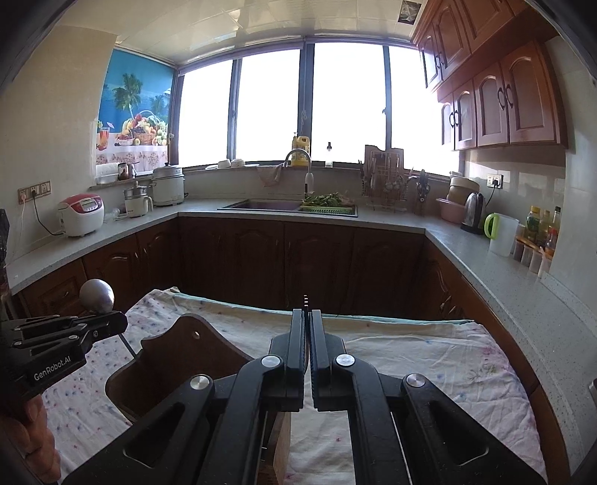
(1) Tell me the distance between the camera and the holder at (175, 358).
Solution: 0.154 meters
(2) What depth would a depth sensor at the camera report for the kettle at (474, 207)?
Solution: 0.954 meters
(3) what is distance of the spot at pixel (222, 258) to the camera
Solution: 1.310 meters
